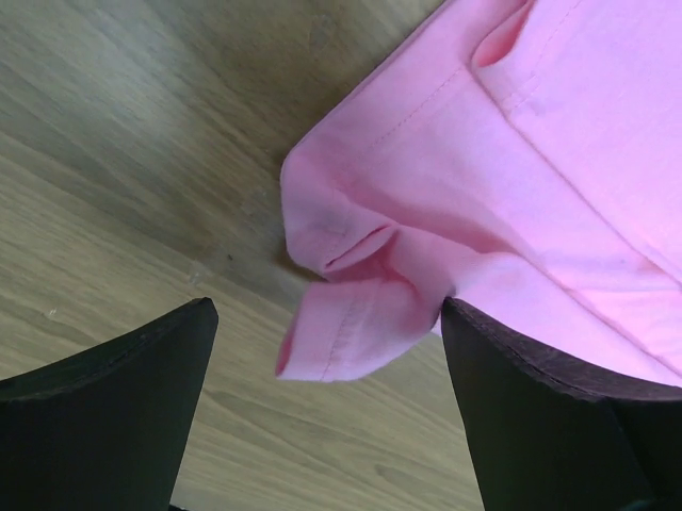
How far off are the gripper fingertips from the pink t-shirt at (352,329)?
The pink t-shirt at (352,329) is 1.2 cm away.
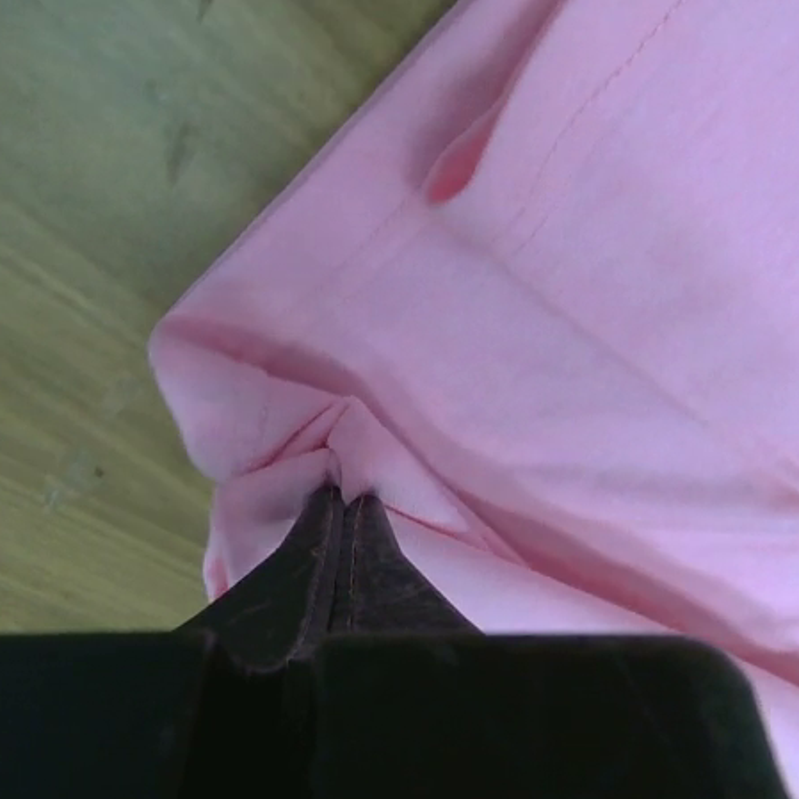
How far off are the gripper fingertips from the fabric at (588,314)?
The fabric at (588,314) is 6.5 cm away.
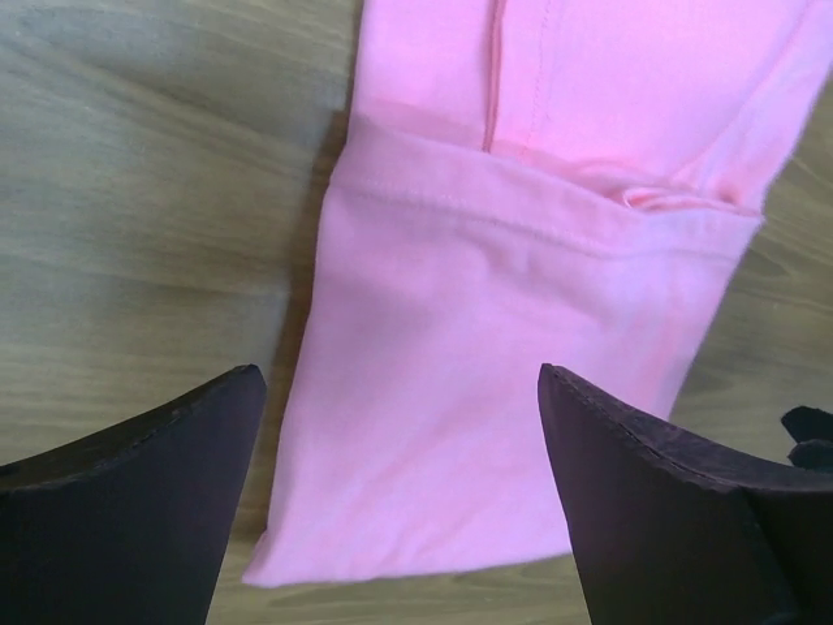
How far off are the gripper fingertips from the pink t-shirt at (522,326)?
The pink t-shirt at (522,326) is 8.8 cm away.
